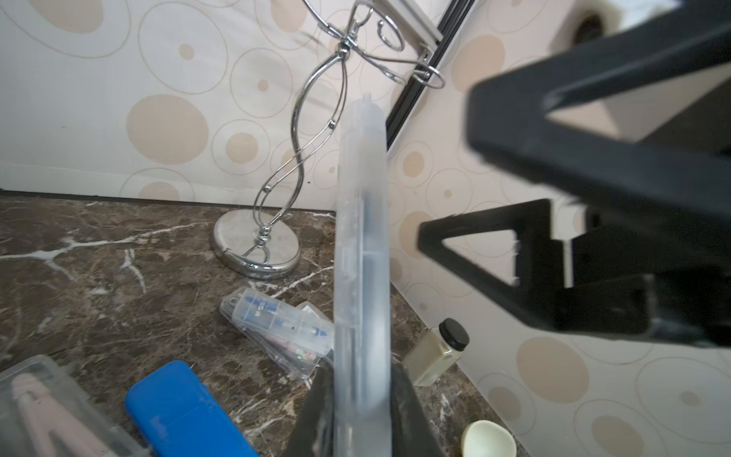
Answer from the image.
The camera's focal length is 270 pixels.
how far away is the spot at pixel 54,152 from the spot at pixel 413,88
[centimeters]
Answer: Best guess: 62.0 cm.
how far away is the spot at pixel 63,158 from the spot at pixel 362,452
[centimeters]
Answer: Best guess: 50.2 cm.
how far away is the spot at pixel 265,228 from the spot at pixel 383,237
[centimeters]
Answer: Best guess: 38.4 cm.
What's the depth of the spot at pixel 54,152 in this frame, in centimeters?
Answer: It's about 33.3 cm away.
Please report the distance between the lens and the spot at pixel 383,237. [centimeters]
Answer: I'd say 8.8 cm.
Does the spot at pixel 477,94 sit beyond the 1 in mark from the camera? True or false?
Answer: True
